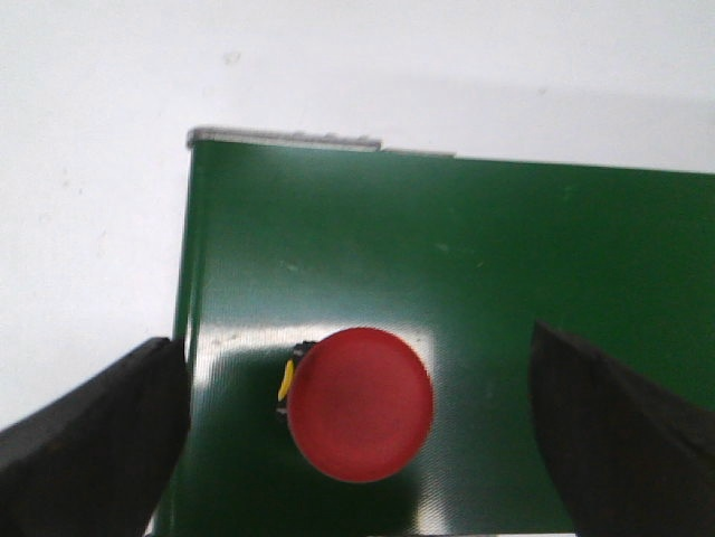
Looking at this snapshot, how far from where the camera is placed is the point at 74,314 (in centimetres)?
26.7

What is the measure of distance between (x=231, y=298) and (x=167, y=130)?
0.407 ft

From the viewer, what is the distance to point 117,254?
0.274m

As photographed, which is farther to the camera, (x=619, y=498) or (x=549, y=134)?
(x=549, y=134)

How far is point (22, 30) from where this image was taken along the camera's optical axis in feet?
0.961

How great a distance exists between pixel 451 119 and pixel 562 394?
0.230m

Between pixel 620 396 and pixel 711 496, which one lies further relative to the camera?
pixel 620 396

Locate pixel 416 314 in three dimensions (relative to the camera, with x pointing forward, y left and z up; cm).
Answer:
(22.1, -2.3, -2.9)

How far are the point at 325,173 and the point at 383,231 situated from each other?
0.034 meters

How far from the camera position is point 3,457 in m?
0.069

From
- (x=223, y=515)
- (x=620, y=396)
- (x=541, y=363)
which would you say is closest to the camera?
(x=620, y=396)

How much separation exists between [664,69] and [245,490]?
33.1 cm

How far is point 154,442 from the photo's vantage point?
103 mm

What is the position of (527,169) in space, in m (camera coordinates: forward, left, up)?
(0.238, -0.073, 0.032)

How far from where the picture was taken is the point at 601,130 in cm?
32.5

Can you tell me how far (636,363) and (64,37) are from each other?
0.322 meters

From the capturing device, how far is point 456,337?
8.69 inches

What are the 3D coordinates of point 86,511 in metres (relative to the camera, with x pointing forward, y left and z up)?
(0.080, 0.040, -0.039)

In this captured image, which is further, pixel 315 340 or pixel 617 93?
pixel 617 93

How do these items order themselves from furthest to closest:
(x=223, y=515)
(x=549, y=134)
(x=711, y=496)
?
(x=549, y=134), (x=223, y=515), (x=711, y=496)

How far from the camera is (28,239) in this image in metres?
0.270

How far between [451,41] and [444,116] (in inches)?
1.88

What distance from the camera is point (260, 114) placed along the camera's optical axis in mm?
301
